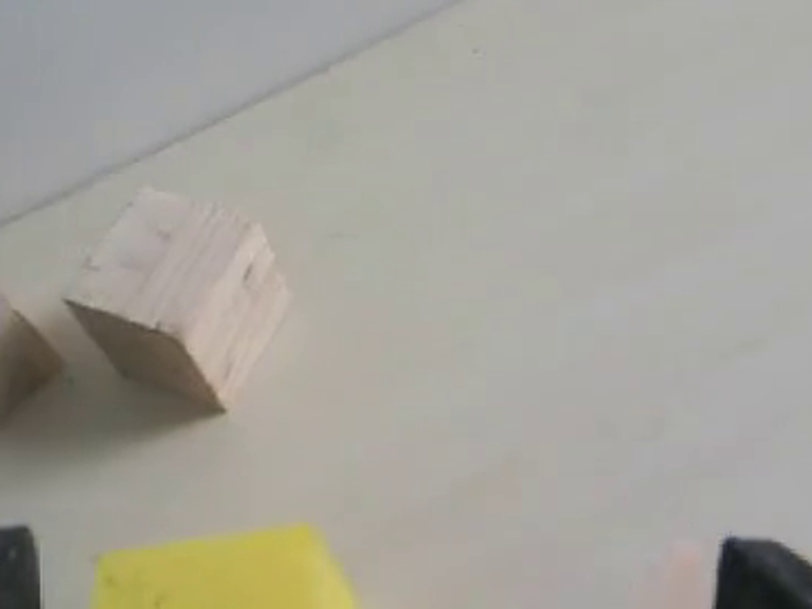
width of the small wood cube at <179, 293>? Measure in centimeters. 6.7 cm.
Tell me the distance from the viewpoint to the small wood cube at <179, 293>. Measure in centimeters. 35.6 cm.
